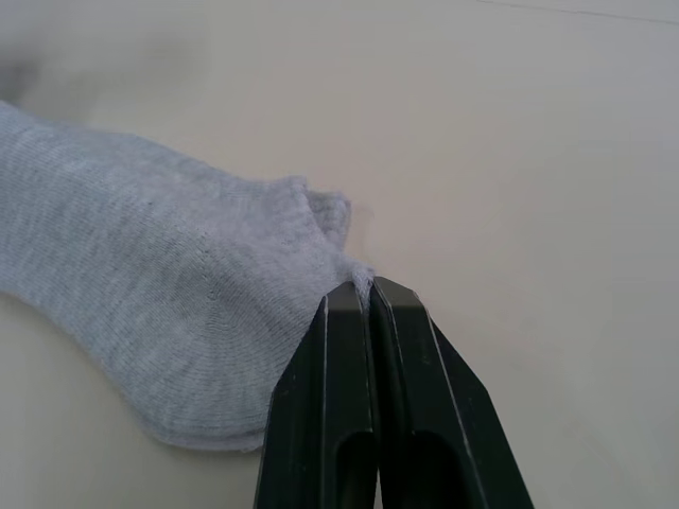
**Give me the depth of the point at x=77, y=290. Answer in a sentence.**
Looking through the camera, the point at x=77, y=290 is about 11.9 centimetres away.

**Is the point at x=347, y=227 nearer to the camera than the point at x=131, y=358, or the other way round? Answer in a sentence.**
When the point at x=131, y=358 and the point at x=347, y=227 are compared by distance to the camera, the closer is the point at x=131, y=358.

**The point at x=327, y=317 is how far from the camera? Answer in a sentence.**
The z-distance from the camera to the point at x=327, y=317 is 7.3 centimetres.

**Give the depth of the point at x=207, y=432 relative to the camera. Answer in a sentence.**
As far as I can tell, the point at x=207, y=432 is 9.4 centimetres from the camera.

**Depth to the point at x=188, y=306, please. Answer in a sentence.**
The estimated depth of the point at x=188, y=306 from the camera is 10.8 centimetres.

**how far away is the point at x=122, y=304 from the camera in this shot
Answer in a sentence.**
The camera sees the point at x=122, y=304 at a depth of 11.3 centimetres.

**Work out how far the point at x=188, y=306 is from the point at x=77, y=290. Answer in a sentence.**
Going straight from the point at x=188, y=306 to the point at x=77, y=290 covers 3.8 centimetres.

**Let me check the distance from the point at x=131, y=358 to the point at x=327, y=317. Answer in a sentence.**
The segment joining the point at x=131, y=358 and the point at x=327, y=317 has a length of 6.3 centimetres.

